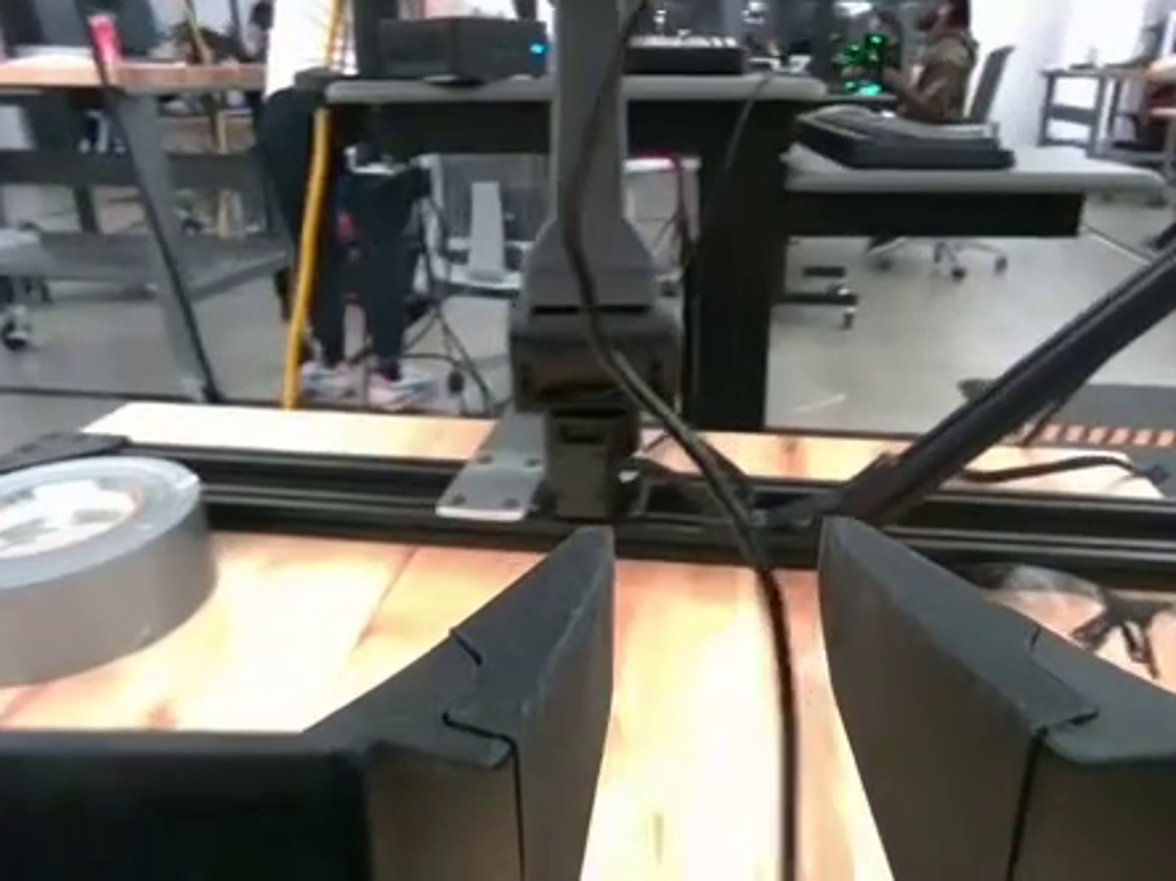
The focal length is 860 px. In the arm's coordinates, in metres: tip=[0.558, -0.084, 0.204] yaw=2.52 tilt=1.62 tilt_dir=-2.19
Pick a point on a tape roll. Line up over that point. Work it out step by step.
Tape roll: pixel (43, 571)
Going straight down, the gripper lands: below the picture
Offset right in the picture ≈ -0.275 m
Offset up in the picture ≈ 0.235 m
Picture right, in the arm's axes = (cos(yaw), sin(yaw)) = (cos(2.52), sin(2.52)) = (-0.813, 0.582)
Picture up, in the arm's axes = (-sin(yaw), cos(yaw)) = (-0.582, -0.813)
Move = offset right · picture right + offset up · picture up = -0.275 · (-0.813, 0.582) + 0.235 · (-0.582, -0.813) = (0.087, -0.351) m
Goal = tip + move = (0.558, -0.084) + (0.087, -0.351) = (0.645, -0.435) m
Distance to move = √(0.087² + (-0.351)²) = 0.362 m
Lined up before the move (within 0.02 m)? 0.362 ≥ 0.02, so no
